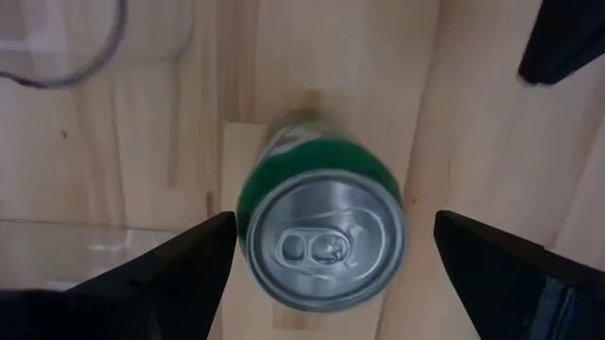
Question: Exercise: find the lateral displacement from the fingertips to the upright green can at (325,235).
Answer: I'd say 3 millimetres left.

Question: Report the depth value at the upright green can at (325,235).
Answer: Around 101 millimetres.

